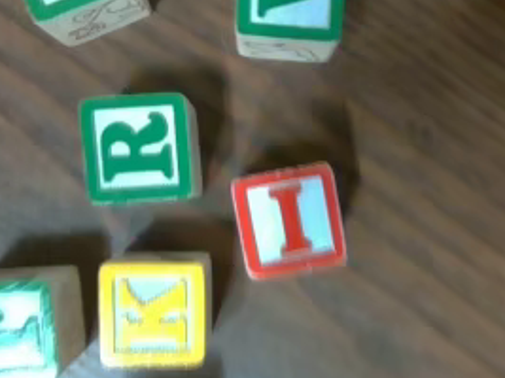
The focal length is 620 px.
Q1. For my lab report, what is the width of the yellow cube located at (154, 290)? Round it. Don't use digits.
A1. Three centimetres

